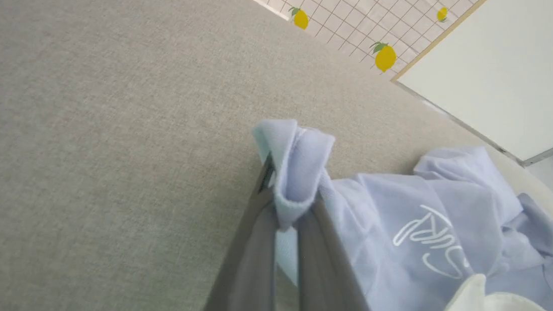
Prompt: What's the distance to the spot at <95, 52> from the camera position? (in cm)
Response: 18

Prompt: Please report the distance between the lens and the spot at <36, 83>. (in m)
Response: 0.16

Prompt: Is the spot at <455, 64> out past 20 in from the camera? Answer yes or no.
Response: yes

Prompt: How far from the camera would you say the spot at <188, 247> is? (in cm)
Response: 15

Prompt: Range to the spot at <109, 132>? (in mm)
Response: 159

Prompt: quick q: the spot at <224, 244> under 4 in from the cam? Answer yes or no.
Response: no

